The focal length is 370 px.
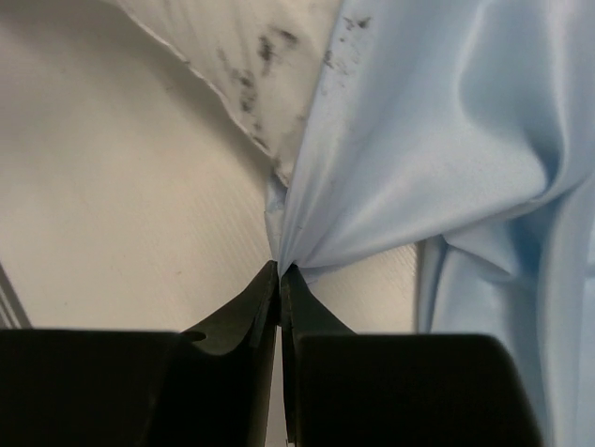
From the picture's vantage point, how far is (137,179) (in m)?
0.29

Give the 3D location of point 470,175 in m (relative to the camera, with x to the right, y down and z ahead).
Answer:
(0.093, -0.026, 0.198)

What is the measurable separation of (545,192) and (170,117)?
258mm

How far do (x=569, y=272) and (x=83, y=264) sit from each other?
0.34m

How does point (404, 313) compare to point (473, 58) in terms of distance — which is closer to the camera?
point (473, 58)

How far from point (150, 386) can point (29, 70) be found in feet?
1.24

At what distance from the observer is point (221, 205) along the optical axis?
0.28 meters

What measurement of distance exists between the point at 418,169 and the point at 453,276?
0.269 ft

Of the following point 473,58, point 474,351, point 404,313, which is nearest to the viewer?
point 474,351

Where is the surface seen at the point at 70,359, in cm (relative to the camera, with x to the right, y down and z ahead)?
(-2.0, 1.2, 3.2)

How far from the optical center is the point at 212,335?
0.07 m

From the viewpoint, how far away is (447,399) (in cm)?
3.0

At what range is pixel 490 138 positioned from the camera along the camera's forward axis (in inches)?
7.93

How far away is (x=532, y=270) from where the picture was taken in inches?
8.72

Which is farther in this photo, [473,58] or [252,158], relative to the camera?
[252,158]

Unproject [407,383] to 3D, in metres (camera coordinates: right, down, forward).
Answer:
(0.009, 0.013, 0.031)

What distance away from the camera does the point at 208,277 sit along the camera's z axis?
0.28 meters

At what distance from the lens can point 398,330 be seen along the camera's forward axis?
24.9cm

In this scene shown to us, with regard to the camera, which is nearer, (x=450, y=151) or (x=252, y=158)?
(x=450, y=151)

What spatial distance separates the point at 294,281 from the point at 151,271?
20.0 centimetres

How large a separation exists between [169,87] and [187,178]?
0.243 ft

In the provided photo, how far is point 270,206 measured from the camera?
0.864ft

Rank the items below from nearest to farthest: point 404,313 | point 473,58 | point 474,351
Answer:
point 474,351 → point 473,58 → point 404,313
